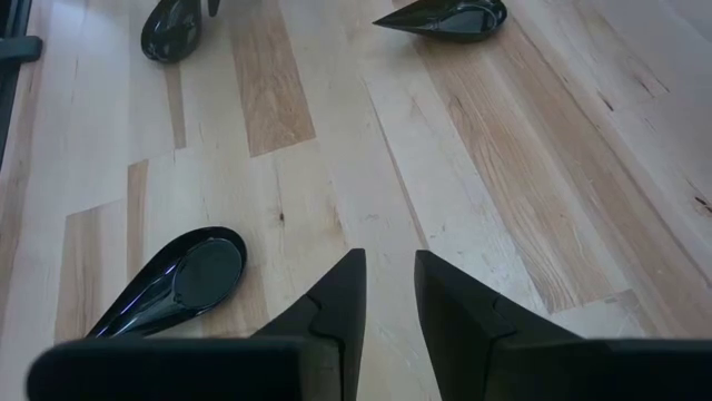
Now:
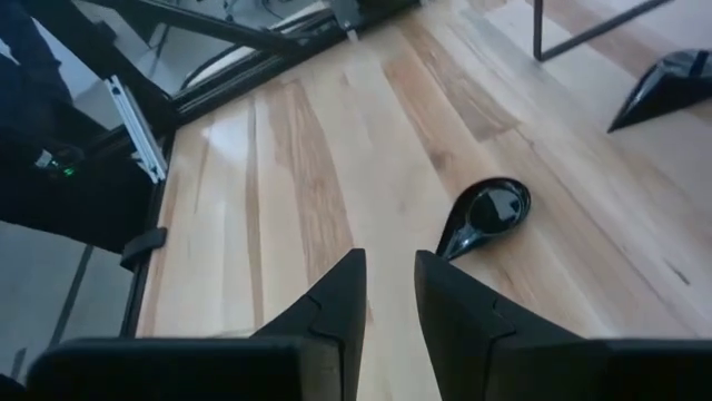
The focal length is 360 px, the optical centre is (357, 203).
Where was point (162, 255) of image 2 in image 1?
[39, 71]
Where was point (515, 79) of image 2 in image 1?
out of view
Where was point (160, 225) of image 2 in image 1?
[32, 36]
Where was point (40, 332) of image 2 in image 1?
out of view
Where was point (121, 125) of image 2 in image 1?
out of view
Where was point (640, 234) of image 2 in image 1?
[583, 65]
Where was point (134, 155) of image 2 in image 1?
out of view
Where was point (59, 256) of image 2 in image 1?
out of view
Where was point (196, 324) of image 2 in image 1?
[95, 144]
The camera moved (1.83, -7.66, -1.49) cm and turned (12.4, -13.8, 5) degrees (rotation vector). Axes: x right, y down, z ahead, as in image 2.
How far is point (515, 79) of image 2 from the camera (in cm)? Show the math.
In image 1: out of view, so can't triangulate
Estimated depth ≈ 34.1 cm
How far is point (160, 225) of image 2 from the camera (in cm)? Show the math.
In image 1: (32, 36)
Lens distortion: small
Corrected for the turn = (32, 36) rotated by (-12.4, 13.8, -5) degrees = (169, 160)
Parallax in y = 160 - 225 = -65 px
Pixels from centre = 160 - 203 = -43 px
Depth = (focal length * move down - pixels from centre * move ahead) / parallax = (360 * (-7.66) - (-43) * (-1.49)) / (-65) = (-2757.6 - 64.07) / (-65) = -2821.67 / (-65) = 43.4 cm
